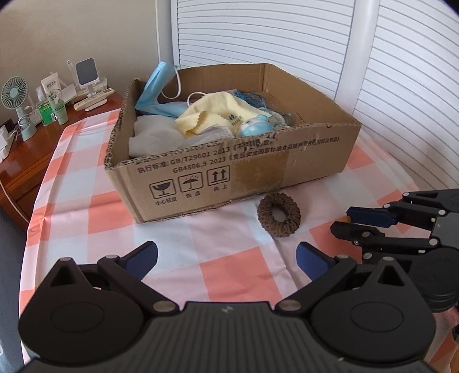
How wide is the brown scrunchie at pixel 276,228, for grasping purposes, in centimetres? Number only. 4.3
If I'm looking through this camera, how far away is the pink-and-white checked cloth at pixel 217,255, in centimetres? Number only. 17.8
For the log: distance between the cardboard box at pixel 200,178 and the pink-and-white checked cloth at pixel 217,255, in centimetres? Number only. 6.8
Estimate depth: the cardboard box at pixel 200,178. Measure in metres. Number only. 0.172
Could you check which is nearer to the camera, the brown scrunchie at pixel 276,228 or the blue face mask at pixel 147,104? brown scrunchie
